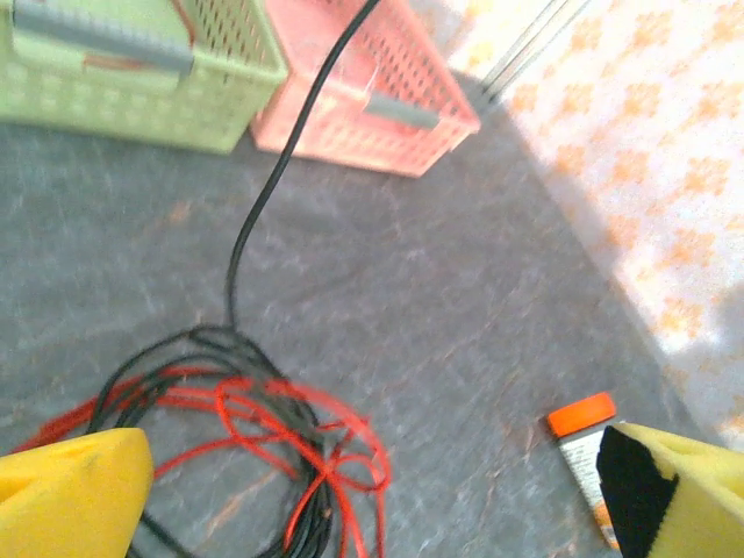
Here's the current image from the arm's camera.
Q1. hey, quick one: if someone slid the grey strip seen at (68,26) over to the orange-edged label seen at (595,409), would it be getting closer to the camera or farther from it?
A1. farther

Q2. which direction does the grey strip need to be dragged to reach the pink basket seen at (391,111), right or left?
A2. right

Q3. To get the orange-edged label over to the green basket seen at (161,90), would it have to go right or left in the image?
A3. left

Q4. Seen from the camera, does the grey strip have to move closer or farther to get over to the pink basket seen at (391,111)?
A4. farther

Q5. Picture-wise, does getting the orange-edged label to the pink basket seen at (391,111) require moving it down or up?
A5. up

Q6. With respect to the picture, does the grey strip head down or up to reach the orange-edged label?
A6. down

